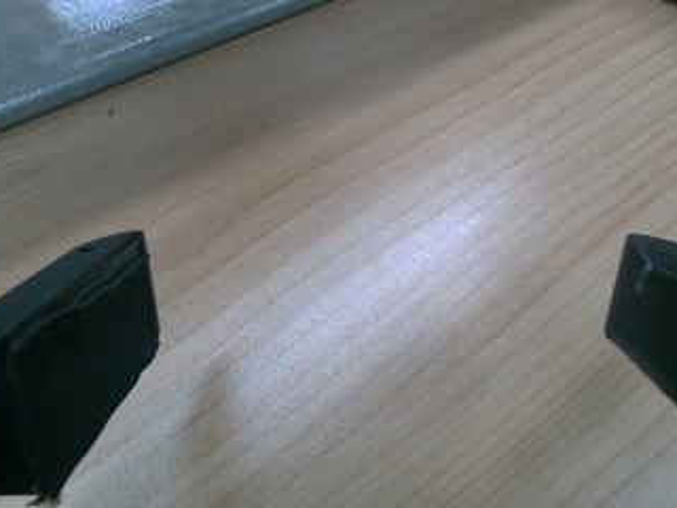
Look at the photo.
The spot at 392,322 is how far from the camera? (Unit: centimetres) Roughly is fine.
Looks like 13 centimetres.
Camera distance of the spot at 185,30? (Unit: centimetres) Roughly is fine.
18 centimetres.
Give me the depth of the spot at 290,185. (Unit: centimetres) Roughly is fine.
Looks like 15 centimetres.
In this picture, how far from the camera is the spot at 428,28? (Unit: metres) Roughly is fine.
The camera is 0.19 metres from the spot at 428,28.
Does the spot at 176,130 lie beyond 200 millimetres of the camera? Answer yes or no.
no
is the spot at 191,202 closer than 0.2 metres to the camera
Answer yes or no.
yes
